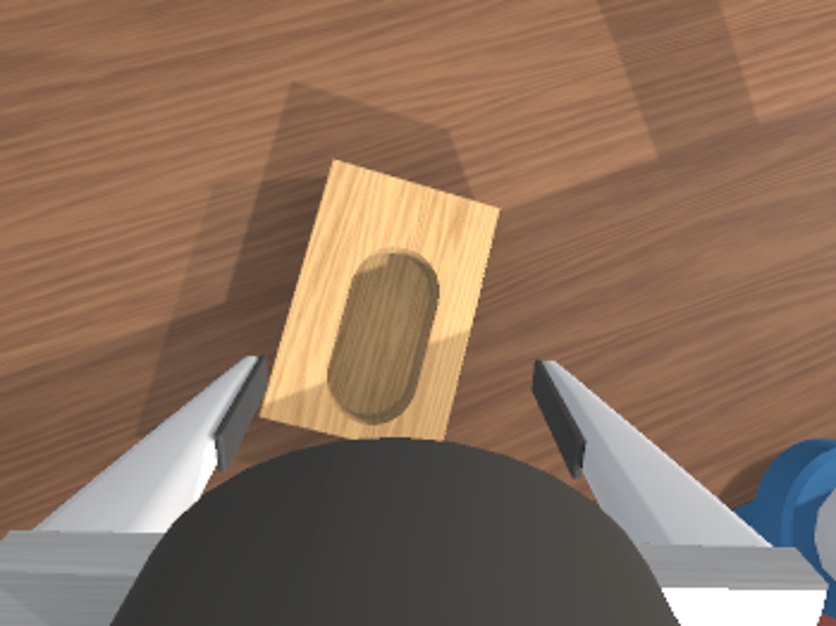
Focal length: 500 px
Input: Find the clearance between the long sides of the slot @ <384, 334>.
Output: 4 centimeters
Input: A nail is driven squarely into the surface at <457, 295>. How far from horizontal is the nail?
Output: 90 deg
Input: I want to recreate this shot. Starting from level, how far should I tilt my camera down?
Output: 80 deg
